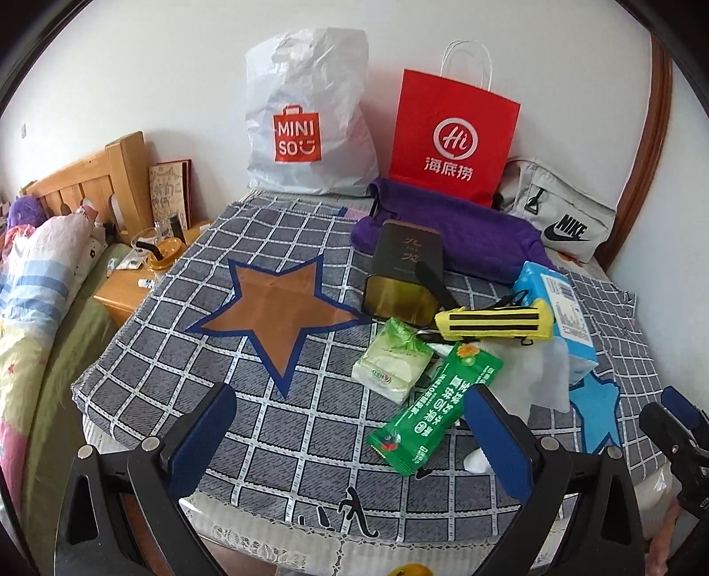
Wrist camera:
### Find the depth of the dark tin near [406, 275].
about 10.3 in

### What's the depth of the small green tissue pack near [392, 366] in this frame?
about 9.1 in

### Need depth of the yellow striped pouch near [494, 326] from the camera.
about 7.9 in

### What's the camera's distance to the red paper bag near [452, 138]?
about 16.1 in

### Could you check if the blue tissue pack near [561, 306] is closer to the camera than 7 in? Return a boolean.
false

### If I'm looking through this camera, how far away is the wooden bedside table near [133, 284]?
about 20.5 in

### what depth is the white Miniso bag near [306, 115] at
about 13.7 in

